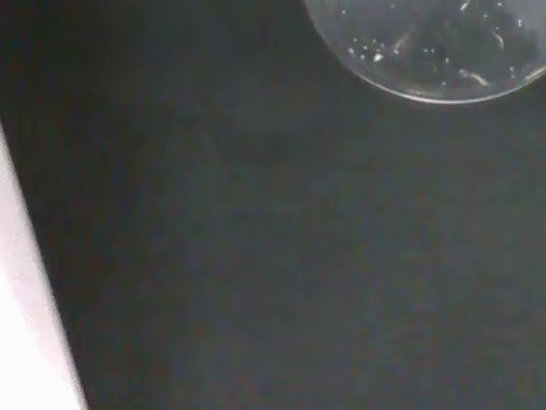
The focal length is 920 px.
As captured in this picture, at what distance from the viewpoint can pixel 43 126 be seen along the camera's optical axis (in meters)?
0.268

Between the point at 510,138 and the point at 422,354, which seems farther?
the point at 510,138

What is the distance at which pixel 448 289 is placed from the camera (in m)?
0.228

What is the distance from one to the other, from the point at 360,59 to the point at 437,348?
8.8 cm

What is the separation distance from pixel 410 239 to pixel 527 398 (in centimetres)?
4.9

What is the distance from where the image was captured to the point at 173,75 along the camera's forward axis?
0.893 ft

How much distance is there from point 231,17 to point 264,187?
2.44 inches

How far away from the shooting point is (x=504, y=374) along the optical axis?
216 mm

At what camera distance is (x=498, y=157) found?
0.245 meters

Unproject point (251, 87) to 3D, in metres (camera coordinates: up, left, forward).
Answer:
(0.034, 0.006, 0.267)

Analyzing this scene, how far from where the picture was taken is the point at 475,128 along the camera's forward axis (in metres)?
0.250

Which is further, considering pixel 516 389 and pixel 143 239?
pixel 143 239

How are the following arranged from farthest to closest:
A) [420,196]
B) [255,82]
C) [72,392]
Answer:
[255,82]
[420,196]
[72,392]

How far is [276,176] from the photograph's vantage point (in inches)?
9.86

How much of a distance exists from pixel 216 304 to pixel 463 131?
0.082 metres

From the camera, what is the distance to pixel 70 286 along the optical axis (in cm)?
24.2

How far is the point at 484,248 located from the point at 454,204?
0.048 ft

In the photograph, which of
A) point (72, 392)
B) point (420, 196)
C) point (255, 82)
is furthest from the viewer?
point (255, 82)

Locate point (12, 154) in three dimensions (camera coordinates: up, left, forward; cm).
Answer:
(1.4, 7.1, 26.4)

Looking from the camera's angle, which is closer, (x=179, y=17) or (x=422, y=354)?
(x=422, y=354)

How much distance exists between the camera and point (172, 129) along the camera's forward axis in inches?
10.33

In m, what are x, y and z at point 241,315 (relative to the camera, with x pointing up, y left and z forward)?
(-0.027, 0.008, 0.232)
